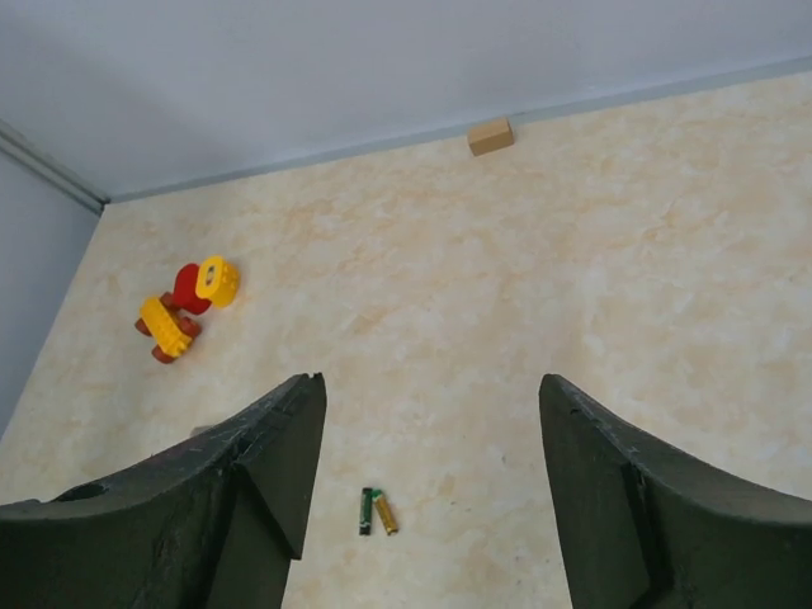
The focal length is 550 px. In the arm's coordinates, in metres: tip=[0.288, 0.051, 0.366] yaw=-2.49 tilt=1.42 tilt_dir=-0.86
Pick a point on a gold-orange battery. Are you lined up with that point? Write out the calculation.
Gold-orange battery: pixel (379, 495)
Spot straight below the gripper: (595, 548)
Error right in the image ≈ -0.190 m
Error up in the image ≈ 0.054 m
Image right, in the arm's axes = (cos(yaw), sin(yaw)) = (cos(-2.49), sin(-2.49)) = (-0.795, -0.606)
Image up, in the arm's axes = (-sin(yaw), cos(yaw)) = (0.606, -0.795)
Move = error right × image right + error up × image up = -0.190 × (-0.795, -0.606) + 0.054 × (0.606, -0.795) = (0.184, 0.072) m
New position = tip + move = (0.288, 0.051) + (0.184, 0.072) = (0.472, 0.123) m
Length of the move = √(0.184² + 0.072²) = 0.198 m
Lined up (within 0.02 m)? 0.198 ≥ 0.02, so no
